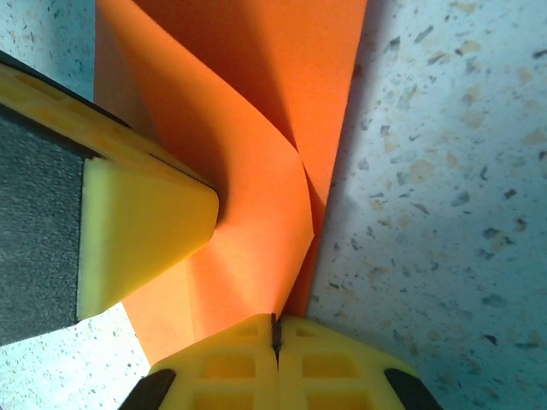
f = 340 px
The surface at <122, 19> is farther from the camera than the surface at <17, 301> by 0.038 m.
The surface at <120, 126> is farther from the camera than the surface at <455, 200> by 0.029 m.
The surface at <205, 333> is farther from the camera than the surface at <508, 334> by 0.046 m.
